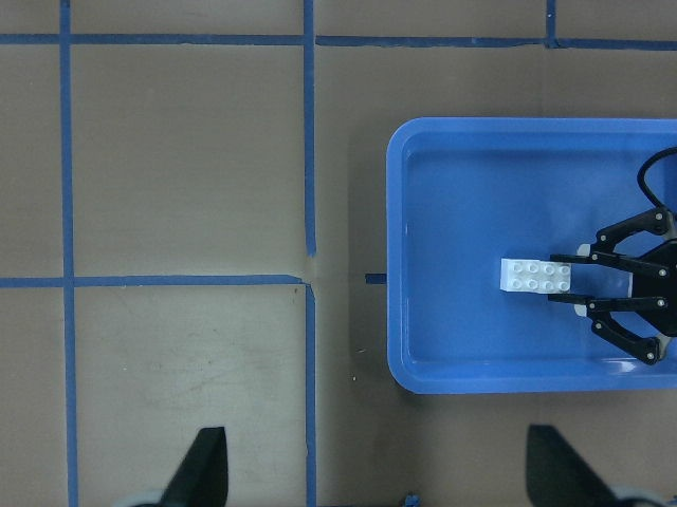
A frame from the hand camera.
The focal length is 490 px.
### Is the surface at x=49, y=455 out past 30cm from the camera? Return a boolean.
True

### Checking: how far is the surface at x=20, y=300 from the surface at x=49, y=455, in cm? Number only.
16.1

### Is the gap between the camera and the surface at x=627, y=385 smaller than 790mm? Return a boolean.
True

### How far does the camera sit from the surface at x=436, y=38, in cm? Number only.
49.8

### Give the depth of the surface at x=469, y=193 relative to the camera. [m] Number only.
0.500

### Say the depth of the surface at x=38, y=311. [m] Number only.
0.491

